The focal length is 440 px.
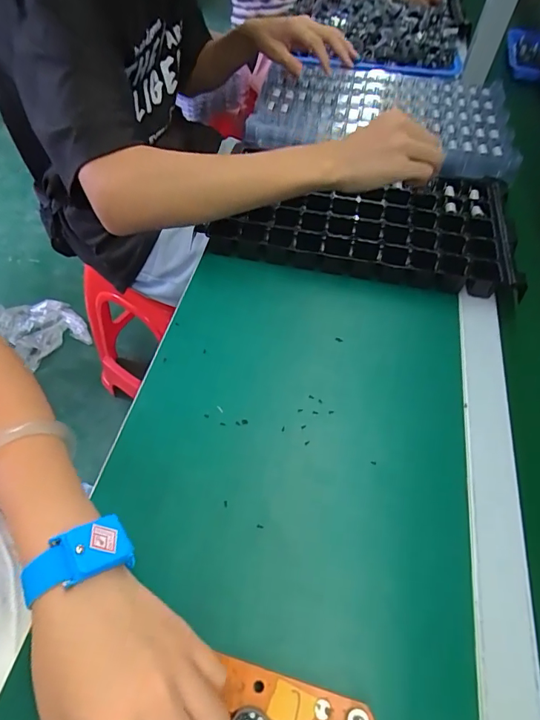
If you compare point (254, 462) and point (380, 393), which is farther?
point (380, 393)

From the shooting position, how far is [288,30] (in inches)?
25.94

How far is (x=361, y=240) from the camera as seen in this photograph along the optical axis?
50.9 cm

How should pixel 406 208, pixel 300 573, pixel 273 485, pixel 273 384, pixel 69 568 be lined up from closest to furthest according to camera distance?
pixel 69 568, pixel 300 573, pixel 273 485, pixel 273 384, pixel 406 208

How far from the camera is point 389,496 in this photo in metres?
0.364

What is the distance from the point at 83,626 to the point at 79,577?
23mm

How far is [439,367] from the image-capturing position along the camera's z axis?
0.440 metres

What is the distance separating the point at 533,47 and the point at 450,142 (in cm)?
51.0

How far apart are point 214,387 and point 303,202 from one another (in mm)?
267

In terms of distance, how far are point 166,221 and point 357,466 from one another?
1.003 ft

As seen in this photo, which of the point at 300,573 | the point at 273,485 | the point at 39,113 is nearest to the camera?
the point at 300,573

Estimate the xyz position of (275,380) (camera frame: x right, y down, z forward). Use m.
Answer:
(0.005, 0.020, 0.426)

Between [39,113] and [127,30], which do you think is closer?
[39,113]

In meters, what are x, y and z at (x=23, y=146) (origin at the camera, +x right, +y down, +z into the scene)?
(-0.355, -0.307, 0.640)

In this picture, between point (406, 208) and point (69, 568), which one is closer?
point (69, 568)

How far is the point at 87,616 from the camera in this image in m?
0.228

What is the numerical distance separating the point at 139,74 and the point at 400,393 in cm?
56.8

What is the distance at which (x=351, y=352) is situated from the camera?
0.449m

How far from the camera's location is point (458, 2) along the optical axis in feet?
3.112

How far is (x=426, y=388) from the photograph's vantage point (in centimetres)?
42.9

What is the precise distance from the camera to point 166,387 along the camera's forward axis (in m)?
0.414

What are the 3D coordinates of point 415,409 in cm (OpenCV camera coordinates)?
(13.7, 4.6, 41.9)

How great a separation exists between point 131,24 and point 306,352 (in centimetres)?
46.7
